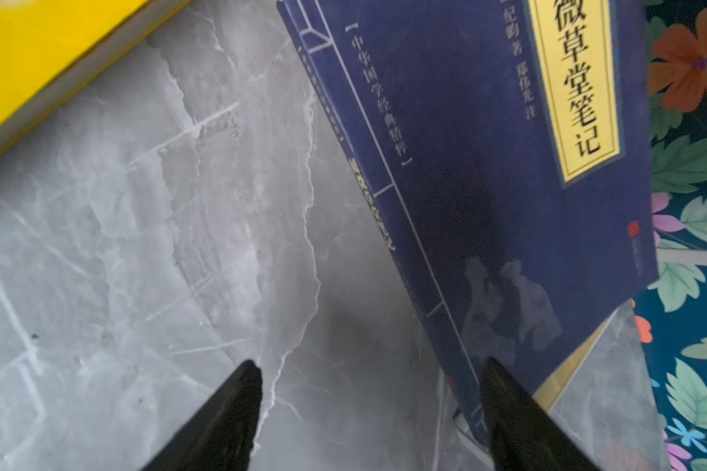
If the navy book located at (471, 46) were shoved sideways into the yellow book located at (28, 8), which side of the navy book located at (471, 46) would take the hit, left or right, as the camera sees it?
Answer:
left
To put a marker next to the yellow book located at (28, 8) on the side farthest from the navy book located at (471, 46), should it go on the left or right of the yellow book located at (28, 8) in the photo?
Answer:
left
